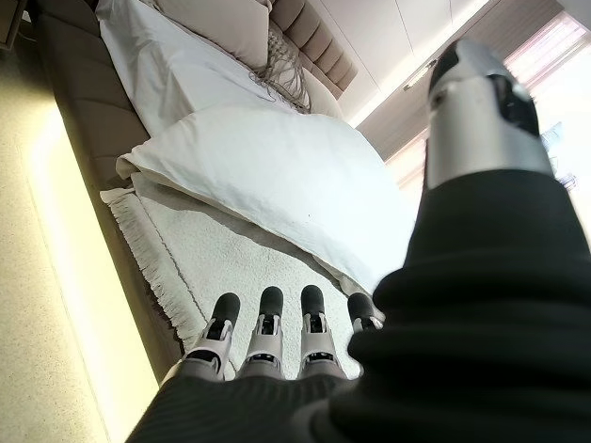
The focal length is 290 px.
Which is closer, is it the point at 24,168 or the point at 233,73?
the point at 24,168

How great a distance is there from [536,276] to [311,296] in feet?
0.346

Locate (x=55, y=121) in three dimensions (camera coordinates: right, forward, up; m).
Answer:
(-0.674, 0.812, 0.281)

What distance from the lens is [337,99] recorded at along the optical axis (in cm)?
253.6

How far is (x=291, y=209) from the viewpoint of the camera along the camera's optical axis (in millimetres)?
587

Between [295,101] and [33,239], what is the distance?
136.3 cm

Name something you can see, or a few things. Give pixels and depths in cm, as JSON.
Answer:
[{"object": "fringed blanket", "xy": [210, 250], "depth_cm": 55.0}]

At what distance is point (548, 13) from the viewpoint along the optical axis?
7.087ft

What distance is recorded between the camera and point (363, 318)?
4.54 inches

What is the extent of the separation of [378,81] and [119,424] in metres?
3.194

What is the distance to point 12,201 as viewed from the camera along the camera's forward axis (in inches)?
25.14

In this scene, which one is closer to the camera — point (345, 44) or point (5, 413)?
point (5, 413)

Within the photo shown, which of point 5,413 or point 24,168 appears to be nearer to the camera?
point 5,413

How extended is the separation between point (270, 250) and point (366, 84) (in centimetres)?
277.2

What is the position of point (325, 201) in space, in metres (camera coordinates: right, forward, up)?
(0.071, 0.673, 0.046)

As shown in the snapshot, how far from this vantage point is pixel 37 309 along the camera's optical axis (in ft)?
1.823

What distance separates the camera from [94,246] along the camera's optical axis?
686 mm

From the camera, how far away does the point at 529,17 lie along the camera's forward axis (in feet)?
7.336
